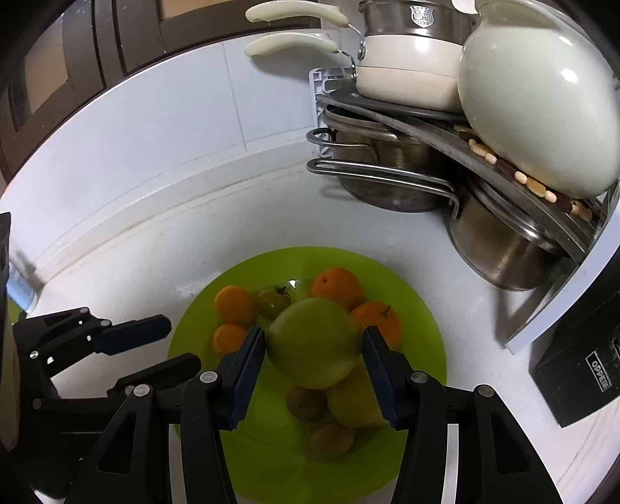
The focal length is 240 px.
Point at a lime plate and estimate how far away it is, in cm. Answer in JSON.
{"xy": [422, 310], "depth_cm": 17.4}
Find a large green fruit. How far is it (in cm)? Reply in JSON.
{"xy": [314, 341], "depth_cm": 10.0}
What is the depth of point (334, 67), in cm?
26.7
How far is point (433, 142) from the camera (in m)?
0.155
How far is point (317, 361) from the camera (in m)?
0.099
